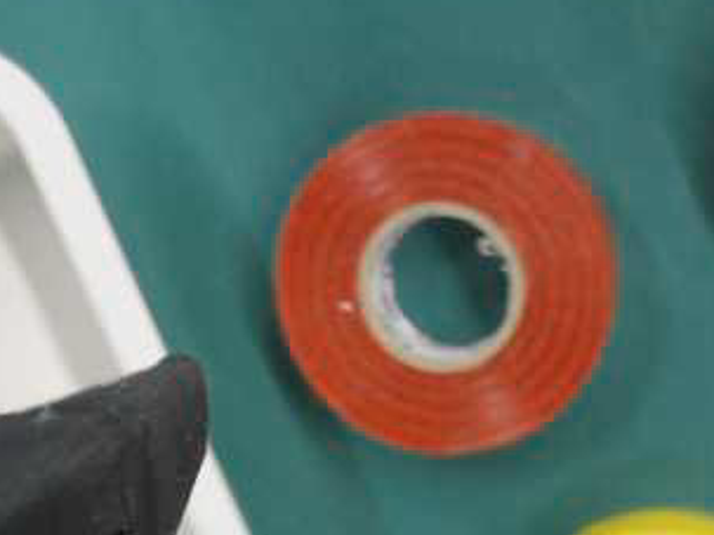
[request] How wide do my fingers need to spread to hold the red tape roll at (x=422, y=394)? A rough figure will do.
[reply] ~7 centimetres
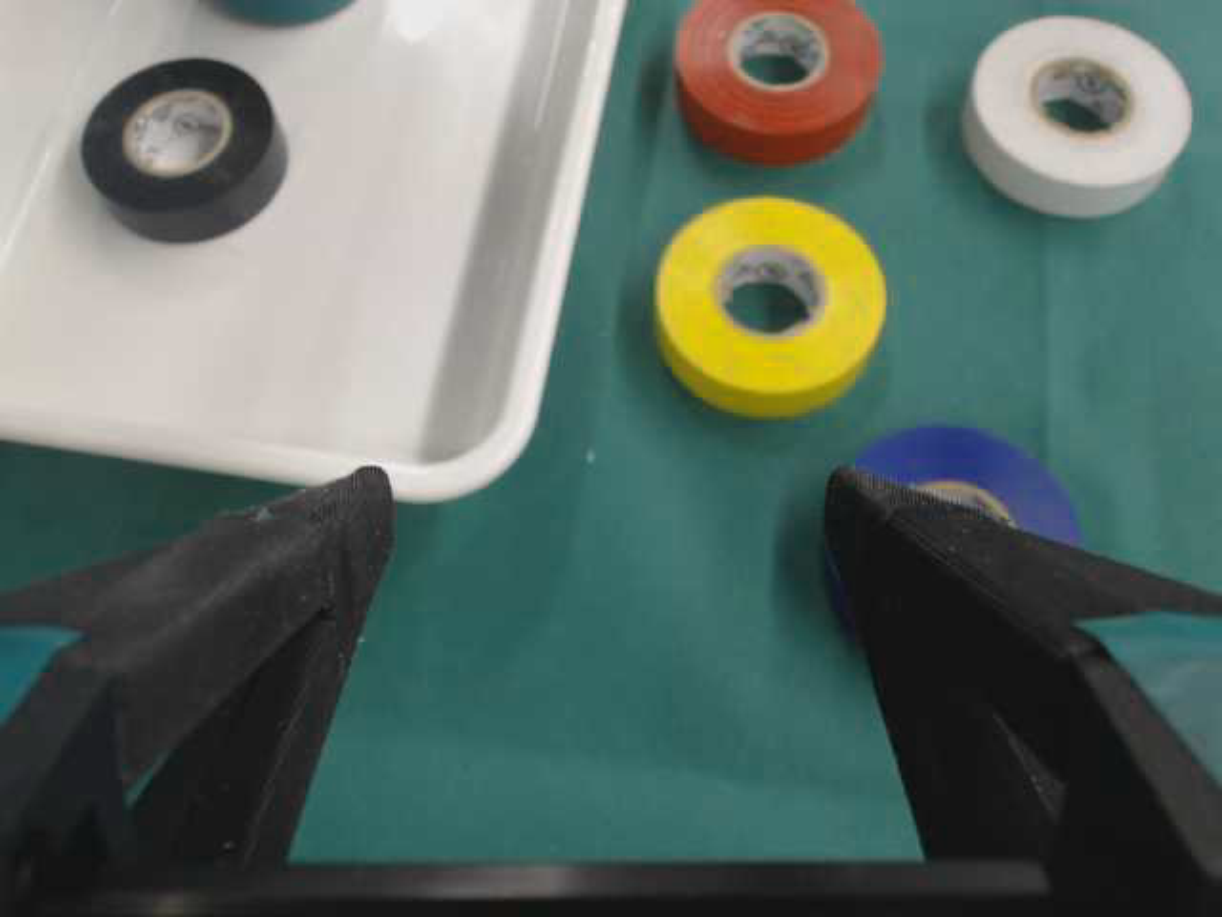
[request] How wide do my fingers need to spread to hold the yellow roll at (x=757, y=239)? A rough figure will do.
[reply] ~7 centimetres
